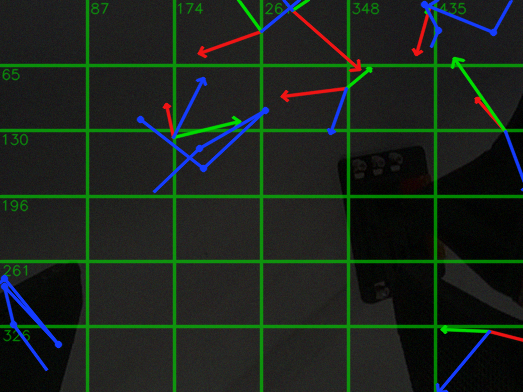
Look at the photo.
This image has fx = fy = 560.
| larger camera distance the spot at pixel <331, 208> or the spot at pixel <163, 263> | spot at pixel <331, 208> |
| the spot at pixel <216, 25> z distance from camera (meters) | 0.286 |
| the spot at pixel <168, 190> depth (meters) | 0.264 |
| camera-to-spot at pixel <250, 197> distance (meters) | 0.289 |
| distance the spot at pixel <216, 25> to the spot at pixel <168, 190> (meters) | 0.091 |
